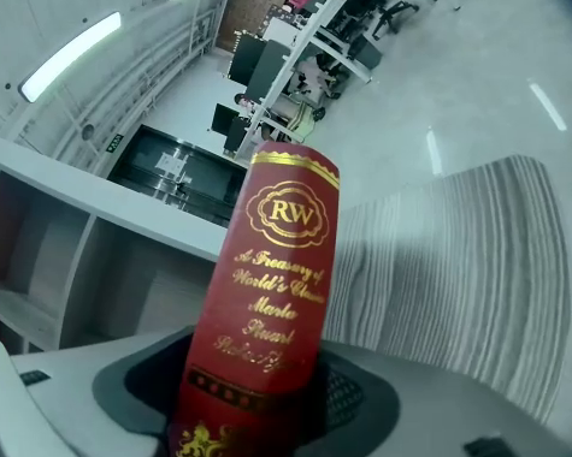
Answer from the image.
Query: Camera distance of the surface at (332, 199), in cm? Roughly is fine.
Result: 8 centimeters
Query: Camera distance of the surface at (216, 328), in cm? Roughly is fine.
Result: 6 centimeters
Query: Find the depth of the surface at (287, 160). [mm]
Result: 79 millimeters
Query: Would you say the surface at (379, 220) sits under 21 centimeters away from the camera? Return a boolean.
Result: True
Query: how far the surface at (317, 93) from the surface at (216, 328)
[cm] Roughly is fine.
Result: 363 centimeters
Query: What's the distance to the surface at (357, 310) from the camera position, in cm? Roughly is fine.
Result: 11 centimeters
